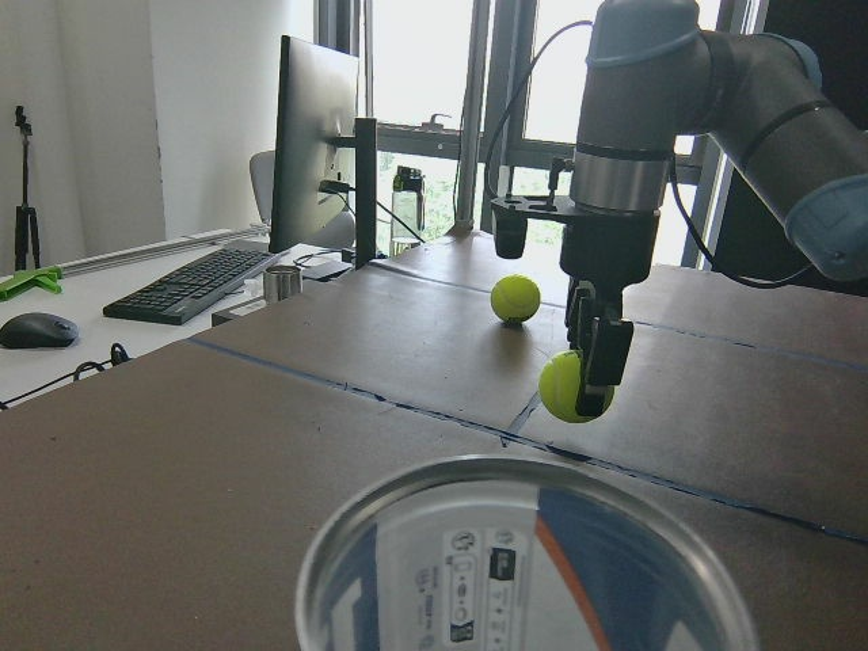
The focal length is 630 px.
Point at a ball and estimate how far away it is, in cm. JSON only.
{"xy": [513, 292], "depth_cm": 82.9}
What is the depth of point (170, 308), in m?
1.054
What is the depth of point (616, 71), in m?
0.418
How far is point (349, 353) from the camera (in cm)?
73.0
